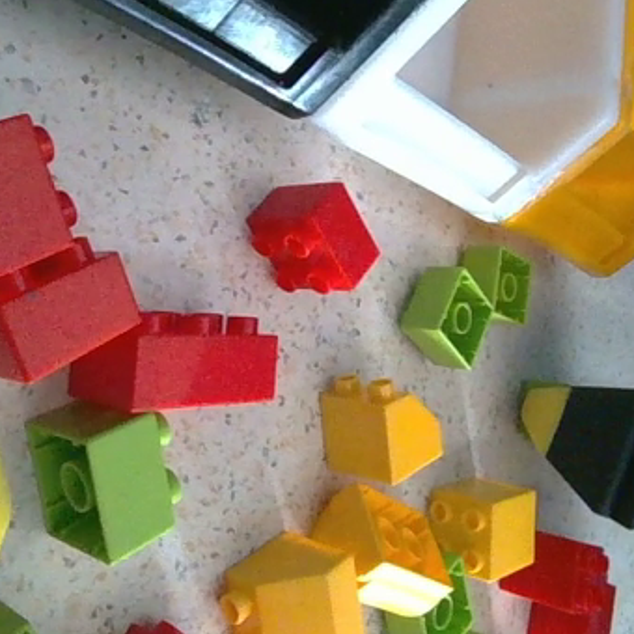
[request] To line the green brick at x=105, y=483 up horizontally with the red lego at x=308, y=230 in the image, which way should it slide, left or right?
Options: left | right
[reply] right
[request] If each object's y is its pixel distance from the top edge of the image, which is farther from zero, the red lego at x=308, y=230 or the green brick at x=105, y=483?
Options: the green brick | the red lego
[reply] the green brick
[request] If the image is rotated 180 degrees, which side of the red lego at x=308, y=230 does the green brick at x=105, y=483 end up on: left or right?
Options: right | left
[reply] right
